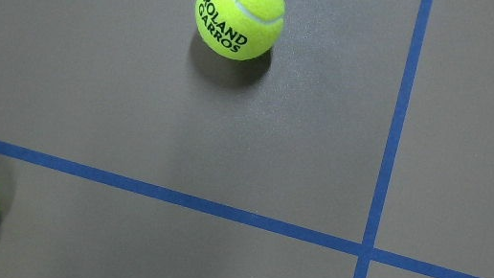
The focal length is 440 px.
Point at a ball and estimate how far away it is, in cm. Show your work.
Position in the image: (240, 9)
Endpoints: (195, 12), (284, 12)
Apparent size = 284 − 195 = 89 px
True size ≈ 6.6 cm
Depth = focal length × true size / apparent size = 440 × 6.6 / 89 = 32.6 cm
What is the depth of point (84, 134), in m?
0.356
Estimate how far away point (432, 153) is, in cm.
37.3
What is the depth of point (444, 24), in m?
0.388
